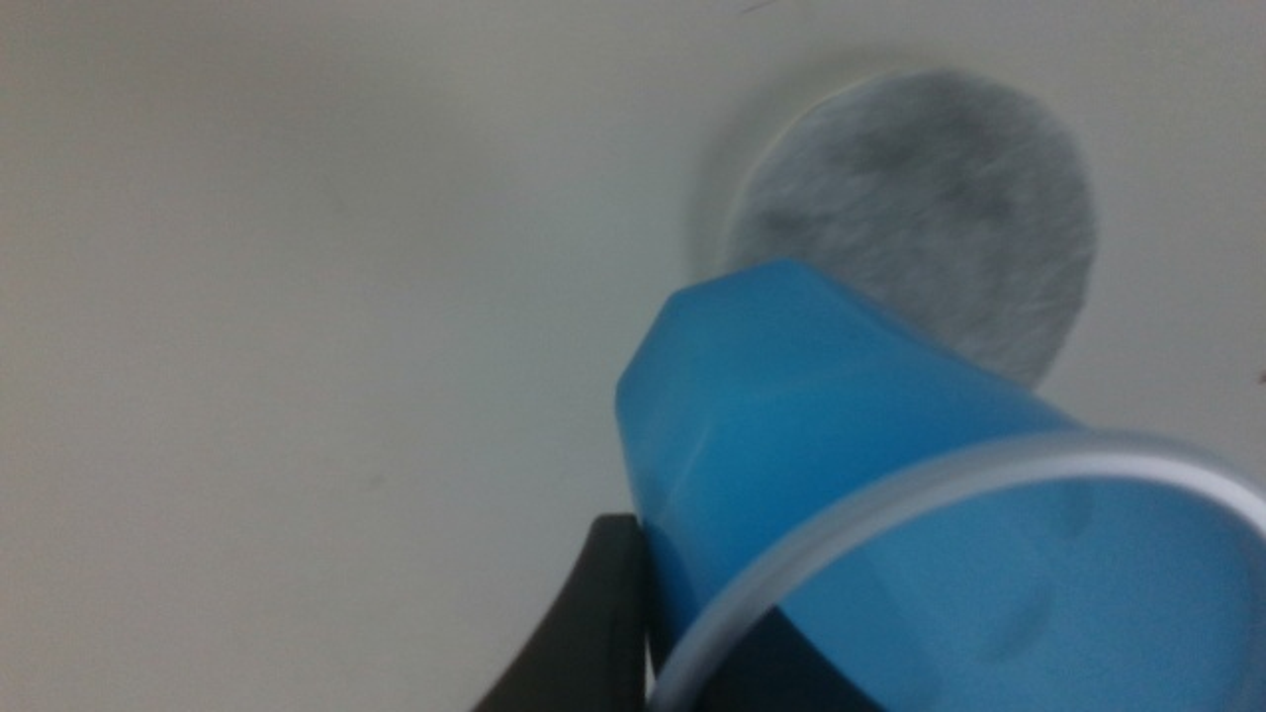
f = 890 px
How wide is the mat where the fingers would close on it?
6.3 centimetres

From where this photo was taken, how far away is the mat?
23.3 centimetres

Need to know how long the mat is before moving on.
8.9 centimetres

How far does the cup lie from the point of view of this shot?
17.3 centimetres

